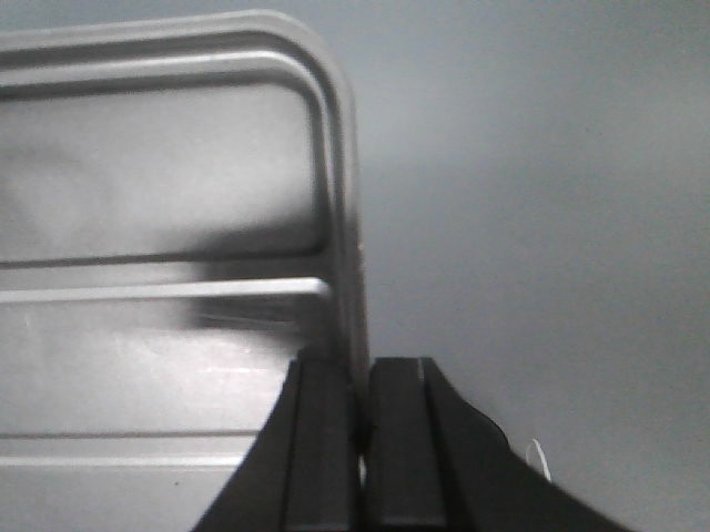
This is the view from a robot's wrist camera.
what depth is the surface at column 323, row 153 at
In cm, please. ~12.4 cm.
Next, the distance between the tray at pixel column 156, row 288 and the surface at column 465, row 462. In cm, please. ~9.0 cm.
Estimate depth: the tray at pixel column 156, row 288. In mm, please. ~135 mm.
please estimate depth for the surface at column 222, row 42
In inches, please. ~4.4 in.
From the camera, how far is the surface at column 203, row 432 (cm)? ~15.1 cm.
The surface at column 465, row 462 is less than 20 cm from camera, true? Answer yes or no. Yes.
